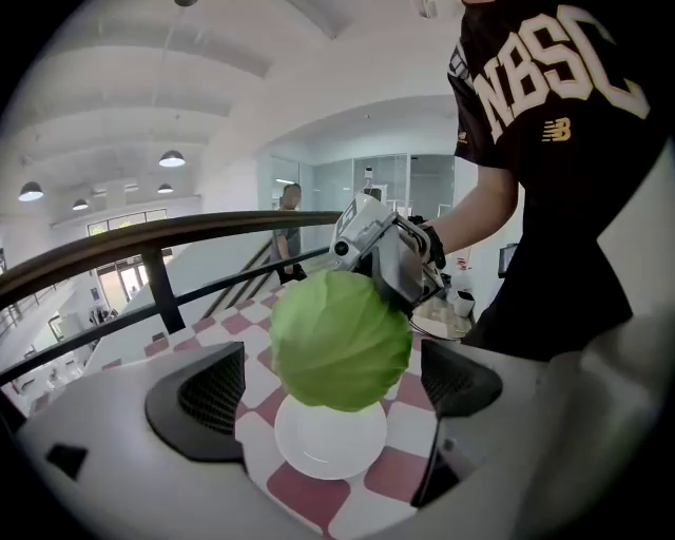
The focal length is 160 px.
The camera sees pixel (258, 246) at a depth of 224.3 cm.
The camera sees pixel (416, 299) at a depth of 7.7 cm.
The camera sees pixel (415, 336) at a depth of 35.0 cm.
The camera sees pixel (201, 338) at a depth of 30.0 cm.
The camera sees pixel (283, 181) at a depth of 360.0 cm.
